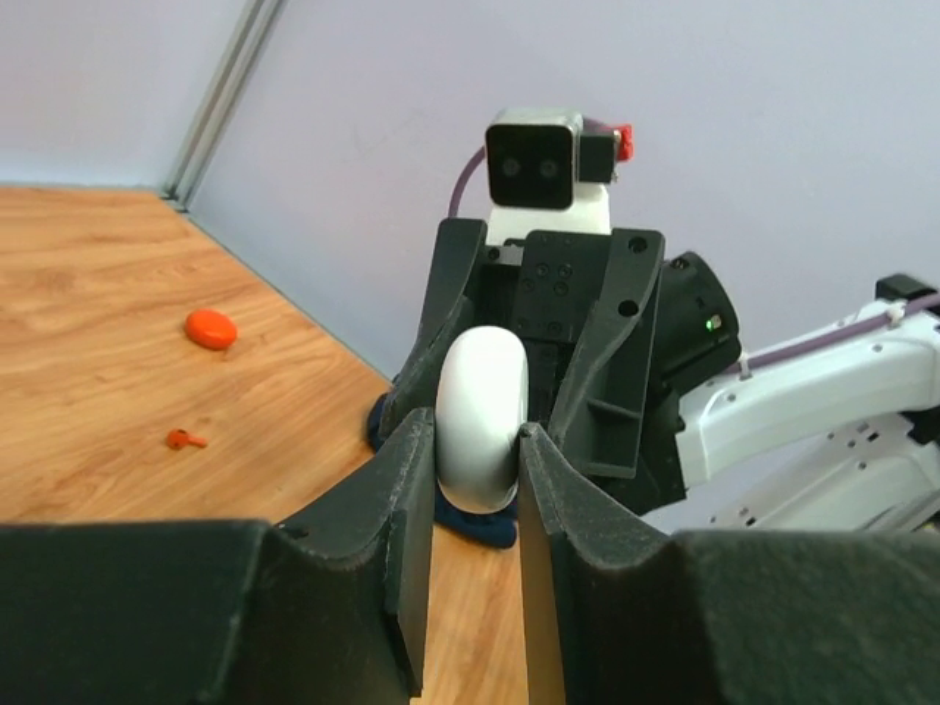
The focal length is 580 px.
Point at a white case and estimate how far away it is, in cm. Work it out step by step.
Pixel: (481, 419)
Edge pixels: (481, 326), (481, 513)
Size in the image = 513 - 326 = 187 px
Physical size ≈ 4.6 cm
Distance = focal length * physical size / size in the image = 580 * 4.6 / 187 = 14.3 cm
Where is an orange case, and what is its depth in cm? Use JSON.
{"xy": [210, 329], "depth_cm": 56.4}
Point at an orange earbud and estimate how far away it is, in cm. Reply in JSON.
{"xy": [182, 438], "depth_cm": 44.3}
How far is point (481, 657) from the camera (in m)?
0.464
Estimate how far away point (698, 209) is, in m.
0.677
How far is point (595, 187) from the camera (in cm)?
26.8
